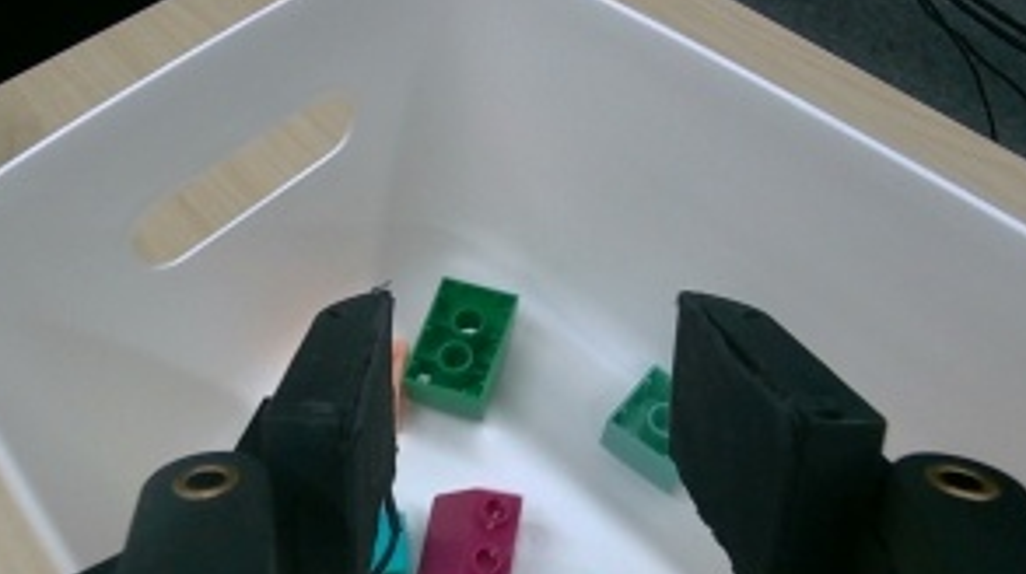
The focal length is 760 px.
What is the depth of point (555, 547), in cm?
27.1
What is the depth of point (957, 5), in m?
1.387
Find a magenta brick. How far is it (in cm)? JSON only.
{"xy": [467, 561], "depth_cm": 24.0}
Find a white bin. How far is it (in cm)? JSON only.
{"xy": [569, 166], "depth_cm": 26.1}
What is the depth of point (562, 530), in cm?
27.4
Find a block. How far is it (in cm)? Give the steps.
Pixel: (460, 344)
Opposite edges: (439, 408), (479, 289)
Apparent size = sqrt((479 - 439)^2 + (408 - 289)^2) = 126 px
Actual size: about 5.0 cm
Distance = focal length * actual size / apparent size = 760 * 5.0 / 126 = 30.2 cm
